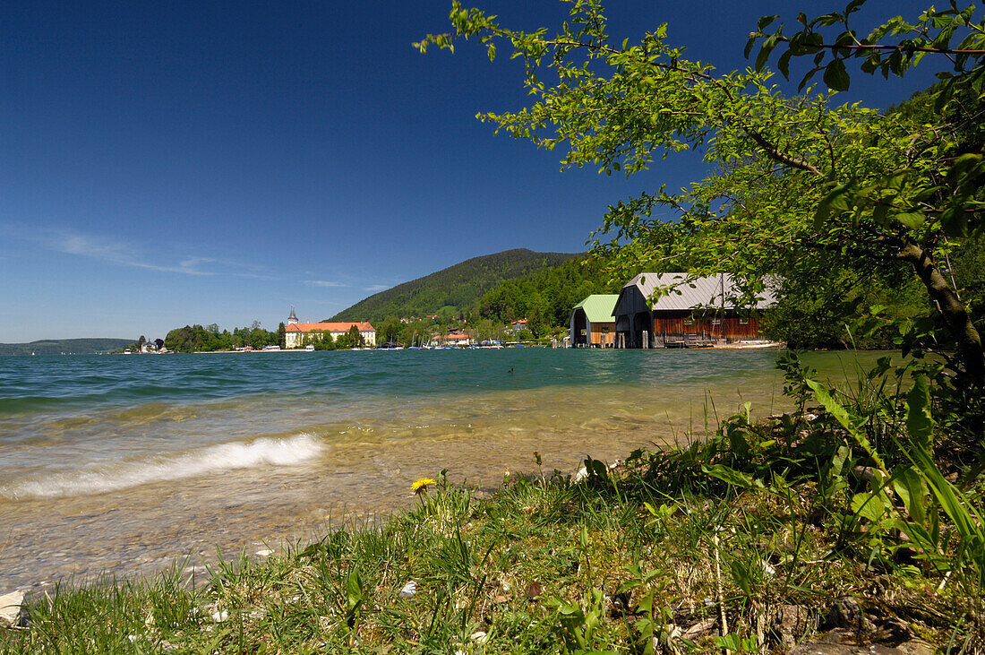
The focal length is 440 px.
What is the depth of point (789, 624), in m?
1.47
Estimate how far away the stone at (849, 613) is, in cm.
143.7
